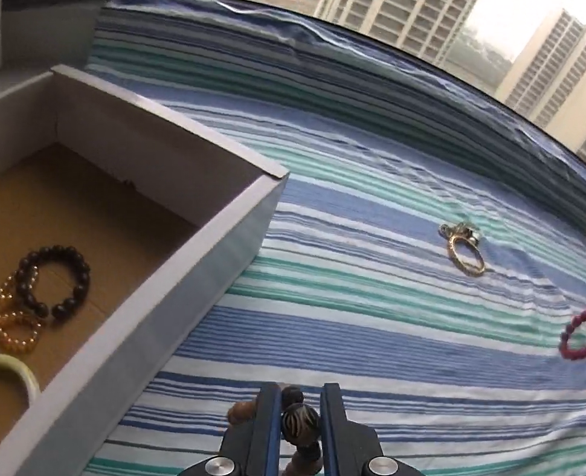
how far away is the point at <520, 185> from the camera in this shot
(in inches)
28.3
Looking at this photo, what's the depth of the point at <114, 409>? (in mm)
199
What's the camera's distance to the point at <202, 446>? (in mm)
224
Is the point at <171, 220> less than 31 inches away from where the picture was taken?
yes
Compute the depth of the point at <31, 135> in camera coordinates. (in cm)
34.7
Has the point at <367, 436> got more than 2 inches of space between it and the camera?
yes
